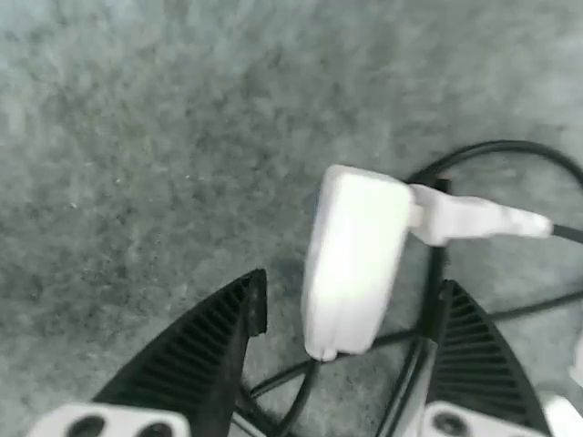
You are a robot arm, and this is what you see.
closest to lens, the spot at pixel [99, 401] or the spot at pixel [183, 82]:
the spot at pixel [99, 401]
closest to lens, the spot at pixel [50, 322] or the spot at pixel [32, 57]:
the spot at pixel [32, 57]
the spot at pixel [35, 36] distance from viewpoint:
5 in
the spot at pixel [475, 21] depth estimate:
5 in
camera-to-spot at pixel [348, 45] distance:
5 in
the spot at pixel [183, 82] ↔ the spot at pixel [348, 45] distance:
2 in
